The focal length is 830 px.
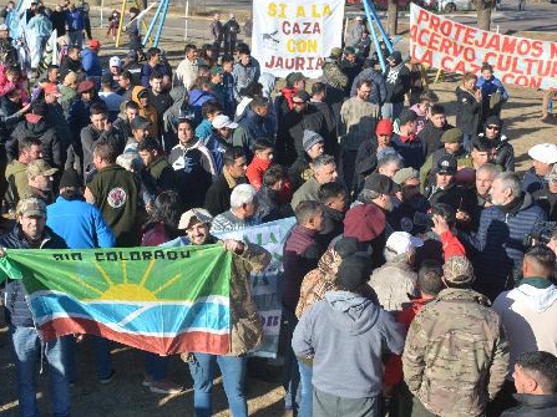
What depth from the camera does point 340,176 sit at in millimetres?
11846

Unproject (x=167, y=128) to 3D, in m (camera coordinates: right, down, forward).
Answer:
(-1.44, -1.04, 10.75)

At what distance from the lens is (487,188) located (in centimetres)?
809

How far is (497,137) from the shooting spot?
10.4m

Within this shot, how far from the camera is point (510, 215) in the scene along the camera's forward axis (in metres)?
7.10

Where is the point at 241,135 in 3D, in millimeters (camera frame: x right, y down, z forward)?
(-446, -876, 9871)

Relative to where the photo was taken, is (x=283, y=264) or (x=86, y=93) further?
(x=86, y=93)

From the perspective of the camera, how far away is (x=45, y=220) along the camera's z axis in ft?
19.8

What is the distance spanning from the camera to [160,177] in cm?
826

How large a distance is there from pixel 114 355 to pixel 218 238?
204 centimetres

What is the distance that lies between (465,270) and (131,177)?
3704mm

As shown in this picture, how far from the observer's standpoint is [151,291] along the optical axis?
19.7ft

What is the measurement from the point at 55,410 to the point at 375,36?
11.9 metres

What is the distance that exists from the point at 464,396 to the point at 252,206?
2.37 metres

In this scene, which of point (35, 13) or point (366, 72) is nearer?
point (366, 72)

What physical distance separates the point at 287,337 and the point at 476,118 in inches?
288

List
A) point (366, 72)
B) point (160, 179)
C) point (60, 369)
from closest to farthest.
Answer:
point (60, 369)
point (160, 179)
point (366, 72)

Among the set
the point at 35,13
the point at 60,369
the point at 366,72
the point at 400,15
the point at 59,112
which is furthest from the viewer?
the point at 400,15

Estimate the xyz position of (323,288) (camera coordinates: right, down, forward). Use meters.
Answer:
(0.29, 0.52, 5.40)

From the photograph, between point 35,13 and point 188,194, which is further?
point 35,13

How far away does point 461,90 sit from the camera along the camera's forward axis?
1304 centimetres

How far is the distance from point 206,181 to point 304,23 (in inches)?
233

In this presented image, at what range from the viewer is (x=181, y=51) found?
2658cm
